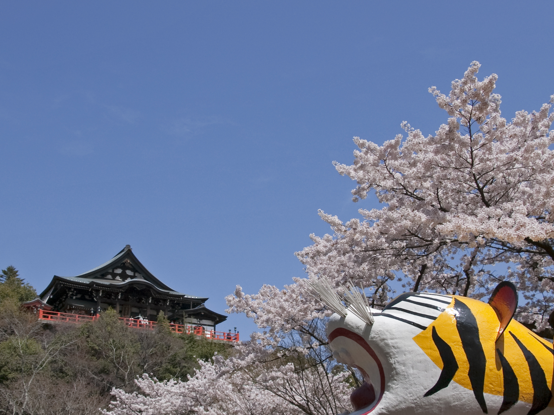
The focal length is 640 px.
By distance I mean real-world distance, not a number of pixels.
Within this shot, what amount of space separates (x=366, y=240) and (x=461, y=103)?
2257 mm

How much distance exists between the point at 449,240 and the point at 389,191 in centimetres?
175

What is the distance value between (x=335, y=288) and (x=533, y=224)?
9.95 feet

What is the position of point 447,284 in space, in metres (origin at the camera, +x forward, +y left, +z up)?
(9.65, -2.57, -1.17)

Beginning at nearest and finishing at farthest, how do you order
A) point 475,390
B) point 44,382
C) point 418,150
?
point 475,390 < point 418,150 < point 44,382

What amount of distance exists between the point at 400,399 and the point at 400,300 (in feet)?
2.24

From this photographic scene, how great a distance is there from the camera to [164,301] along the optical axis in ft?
125

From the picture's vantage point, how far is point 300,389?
382 inches

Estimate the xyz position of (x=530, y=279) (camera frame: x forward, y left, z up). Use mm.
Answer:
(9438, -3722, -1061)

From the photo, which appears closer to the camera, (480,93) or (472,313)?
(472,313)

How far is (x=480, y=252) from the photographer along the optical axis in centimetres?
887

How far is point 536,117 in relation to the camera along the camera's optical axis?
8687 millimetres

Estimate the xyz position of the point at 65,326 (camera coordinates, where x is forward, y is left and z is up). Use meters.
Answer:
(29.06, 9.71, -5.46)

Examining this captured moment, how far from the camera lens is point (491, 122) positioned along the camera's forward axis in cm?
819

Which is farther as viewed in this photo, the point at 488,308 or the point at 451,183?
the point at 451,183

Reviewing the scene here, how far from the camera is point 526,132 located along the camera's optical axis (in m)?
8.55

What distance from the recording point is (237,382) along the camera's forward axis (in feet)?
36.6

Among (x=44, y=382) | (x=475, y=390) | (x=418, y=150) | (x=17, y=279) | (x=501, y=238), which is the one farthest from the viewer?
(x=17, y=279)

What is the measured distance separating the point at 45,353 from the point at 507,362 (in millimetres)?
20765

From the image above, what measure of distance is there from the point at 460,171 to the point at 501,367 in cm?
494

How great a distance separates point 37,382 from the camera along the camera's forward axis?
1869 centimetres

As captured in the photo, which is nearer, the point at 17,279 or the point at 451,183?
the point at 451,183

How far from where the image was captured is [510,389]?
3493mm
